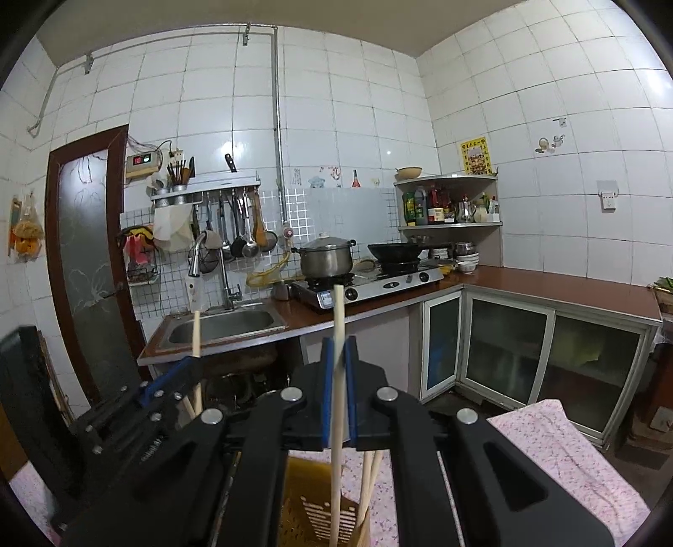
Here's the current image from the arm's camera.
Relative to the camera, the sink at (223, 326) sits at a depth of 3.3ft.
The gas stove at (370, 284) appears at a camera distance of 3.7ft.
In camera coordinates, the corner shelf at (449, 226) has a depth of 5.0ft.
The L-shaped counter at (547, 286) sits 3.2ft from the camera.
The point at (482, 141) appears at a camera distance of 4.9ft.
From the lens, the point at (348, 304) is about 3.6ft away.
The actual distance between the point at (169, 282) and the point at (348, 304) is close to 3.1ft.
